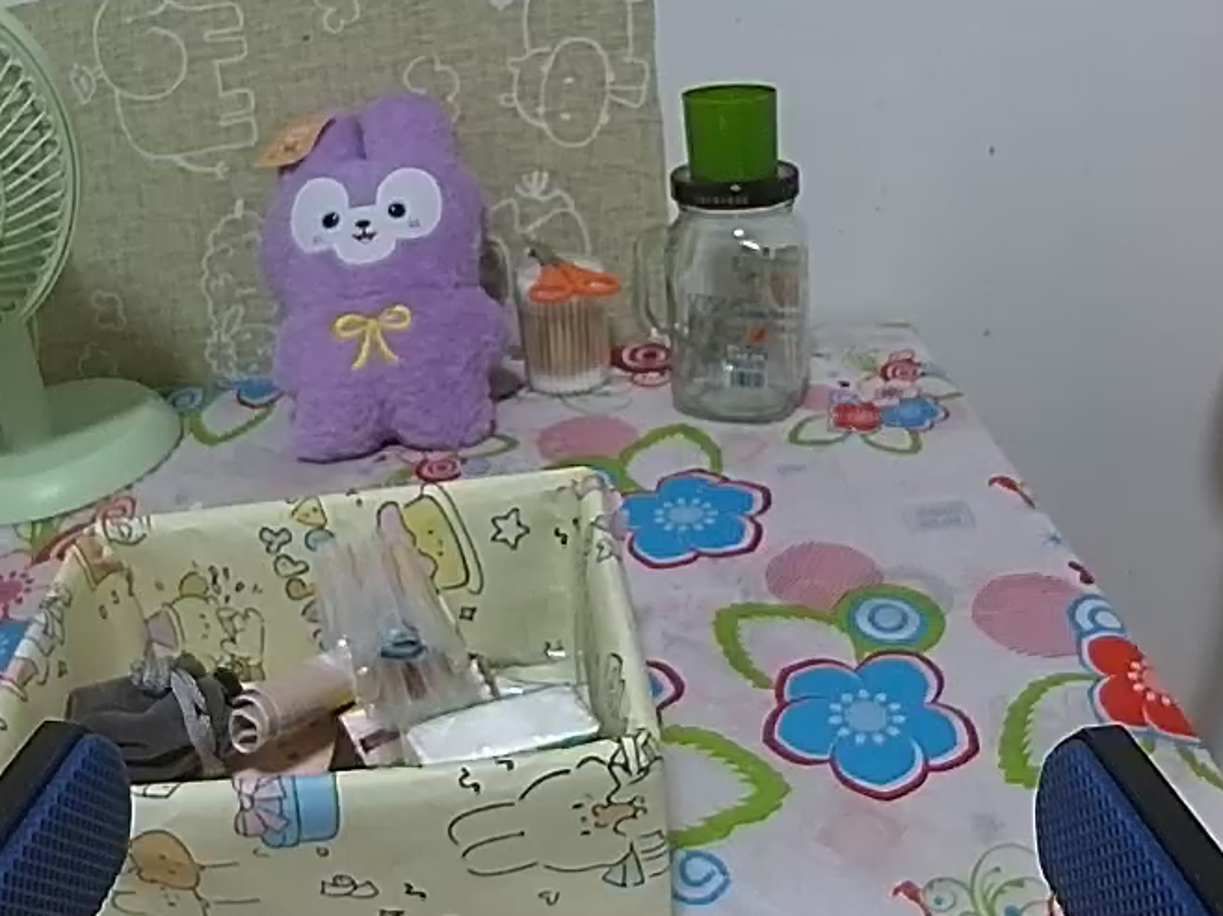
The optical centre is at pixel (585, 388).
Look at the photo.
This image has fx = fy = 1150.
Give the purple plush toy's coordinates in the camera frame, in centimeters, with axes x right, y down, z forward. (-11.7, -11.2, 64.8)
